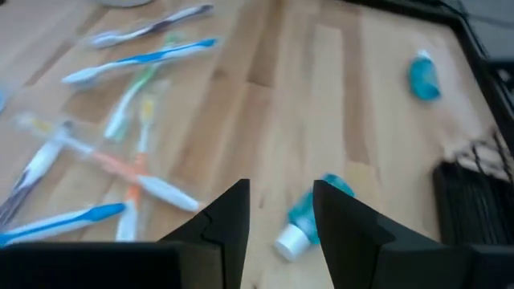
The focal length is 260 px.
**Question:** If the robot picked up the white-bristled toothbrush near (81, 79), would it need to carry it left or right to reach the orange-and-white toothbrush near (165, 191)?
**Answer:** right

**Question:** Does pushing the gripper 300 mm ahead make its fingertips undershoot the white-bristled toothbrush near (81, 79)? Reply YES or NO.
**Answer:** NO

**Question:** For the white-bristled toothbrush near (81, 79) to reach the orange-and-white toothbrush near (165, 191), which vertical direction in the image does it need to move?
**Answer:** down

